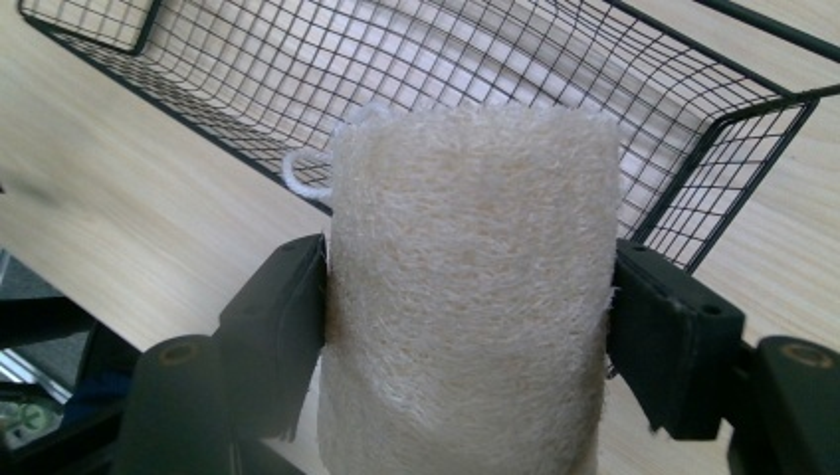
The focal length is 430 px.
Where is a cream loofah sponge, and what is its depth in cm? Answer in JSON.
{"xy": [466, 297], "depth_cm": 7.0}
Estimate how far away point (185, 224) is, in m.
0.320
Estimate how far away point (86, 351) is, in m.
0.541
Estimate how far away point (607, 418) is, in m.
0.272
